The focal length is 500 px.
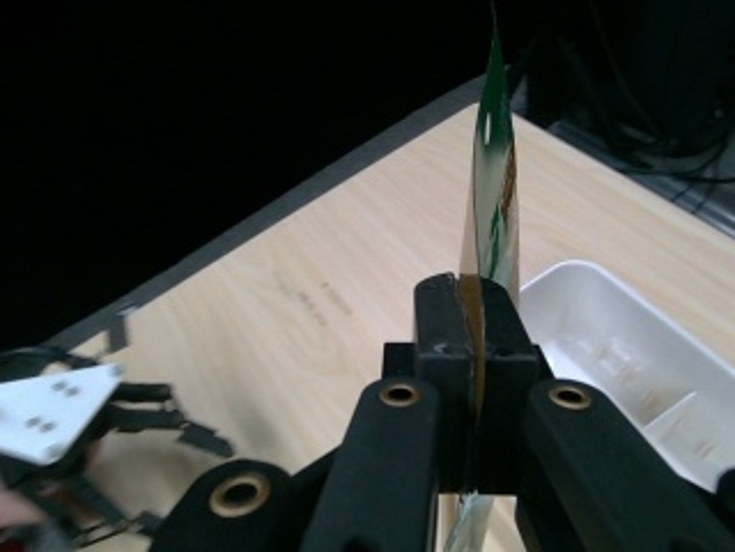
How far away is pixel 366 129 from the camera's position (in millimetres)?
1243

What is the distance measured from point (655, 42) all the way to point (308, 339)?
1213 mm

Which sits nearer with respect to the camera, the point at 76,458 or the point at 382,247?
the point at 76,458

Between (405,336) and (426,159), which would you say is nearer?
(405,336)

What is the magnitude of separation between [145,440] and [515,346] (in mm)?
448

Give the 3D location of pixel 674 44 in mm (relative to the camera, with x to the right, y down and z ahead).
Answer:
(741, -559, 1144)

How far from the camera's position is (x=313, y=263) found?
52.4 cm

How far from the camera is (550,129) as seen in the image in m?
1.486

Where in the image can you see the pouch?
(490,182)

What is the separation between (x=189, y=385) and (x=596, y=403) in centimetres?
45.9

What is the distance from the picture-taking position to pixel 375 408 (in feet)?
0.224

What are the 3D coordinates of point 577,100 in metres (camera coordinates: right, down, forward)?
(0.613, -0.513, 1.408)

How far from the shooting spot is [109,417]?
13.65 inches

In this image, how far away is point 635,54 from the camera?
1.227m

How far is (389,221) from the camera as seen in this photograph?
0.533 meters

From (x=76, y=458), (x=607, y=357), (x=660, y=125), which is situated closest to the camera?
(x=76, y=458)

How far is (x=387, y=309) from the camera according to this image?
468 mm

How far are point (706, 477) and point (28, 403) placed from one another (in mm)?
414
